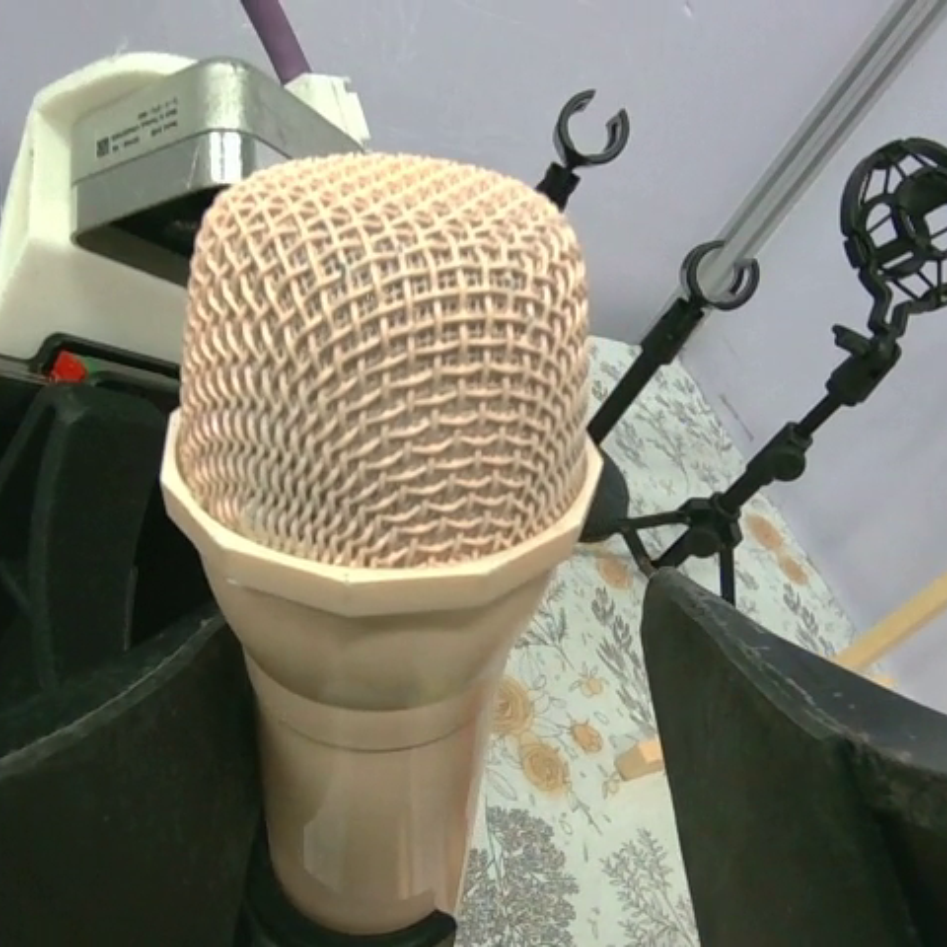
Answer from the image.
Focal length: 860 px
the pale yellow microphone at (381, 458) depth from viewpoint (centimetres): 8
